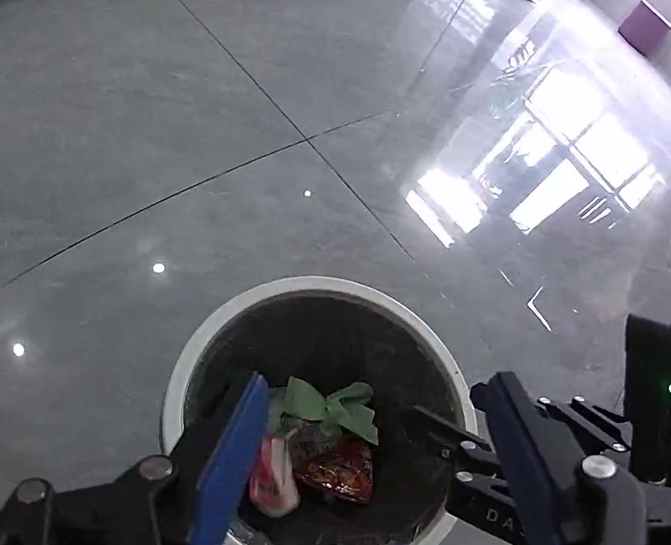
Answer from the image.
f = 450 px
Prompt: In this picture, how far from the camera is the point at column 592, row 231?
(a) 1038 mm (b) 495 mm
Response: a

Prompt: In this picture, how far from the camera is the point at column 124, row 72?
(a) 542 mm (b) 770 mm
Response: b

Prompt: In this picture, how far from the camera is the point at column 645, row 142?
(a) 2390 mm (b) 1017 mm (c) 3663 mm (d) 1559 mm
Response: d

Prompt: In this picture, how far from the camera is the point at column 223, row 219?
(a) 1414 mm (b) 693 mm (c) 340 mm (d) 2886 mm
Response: b

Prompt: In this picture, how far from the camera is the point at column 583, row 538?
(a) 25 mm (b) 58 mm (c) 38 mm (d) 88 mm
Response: b

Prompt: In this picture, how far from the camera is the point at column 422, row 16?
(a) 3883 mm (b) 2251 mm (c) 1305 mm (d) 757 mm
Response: c

